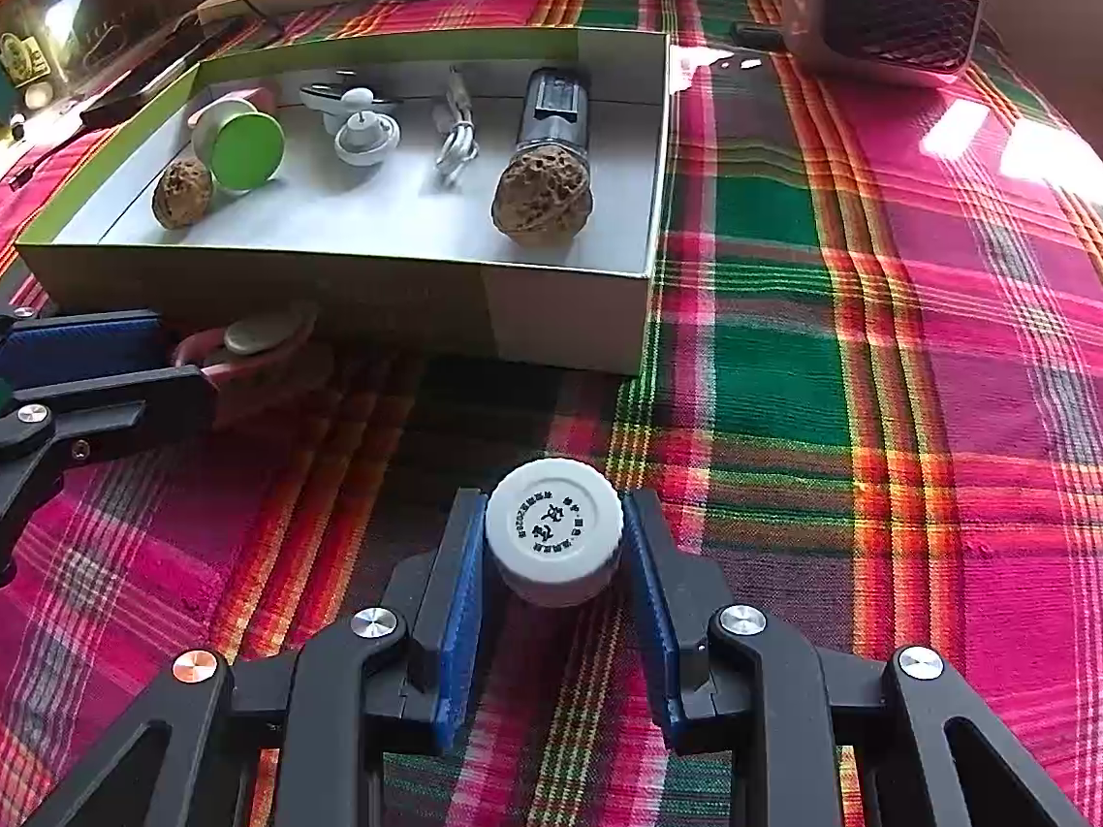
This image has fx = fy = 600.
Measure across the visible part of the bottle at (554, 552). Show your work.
Real size: about 3.0 cm
Opposite edges: (554, 458), (554, 608)
Size in pixels = 608 - 458 = 150 px
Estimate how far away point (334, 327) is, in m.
0.159
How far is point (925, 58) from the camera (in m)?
0.238
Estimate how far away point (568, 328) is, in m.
0.142
